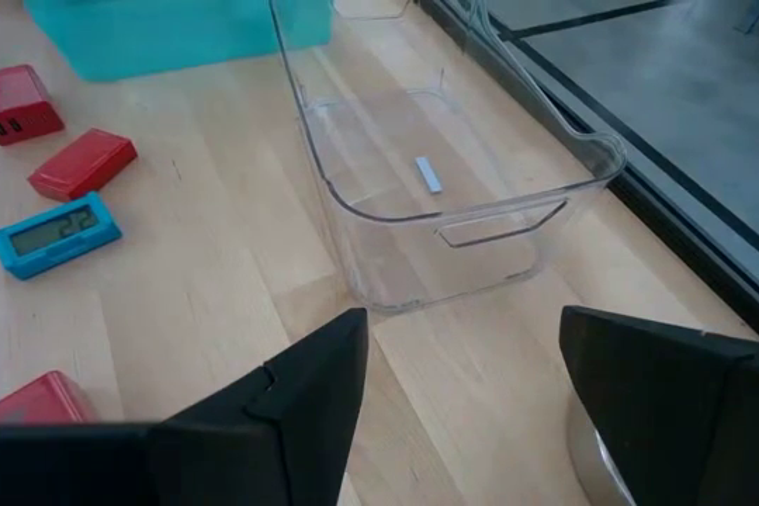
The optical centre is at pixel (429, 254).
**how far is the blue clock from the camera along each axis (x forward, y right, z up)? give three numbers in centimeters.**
[28.8, -24.6, 0.4]

